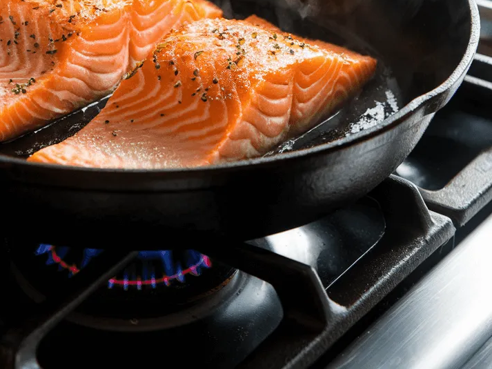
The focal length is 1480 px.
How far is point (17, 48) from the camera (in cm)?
71.1
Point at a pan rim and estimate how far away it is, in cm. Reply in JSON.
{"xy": [156, 175], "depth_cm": 52.5}
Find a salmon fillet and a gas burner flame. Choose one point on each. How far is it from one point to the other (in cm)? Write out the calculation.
Salmon fillet: at (215, 98), depth ≈ 65.1 cm
Gas burner flame: at (137, 271), depth ≈ 59.8 cm
Gap across the image ≈ 7.5 cm
Depth gap = 65.1 − 59.8 = 5.3 cm
Distance = √(gap across the image² + depth gap²) = √(7.5² + 5.3²) = 9.2 cm
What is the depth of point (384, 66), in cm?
71.9
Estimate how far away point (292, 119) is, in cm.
66.7
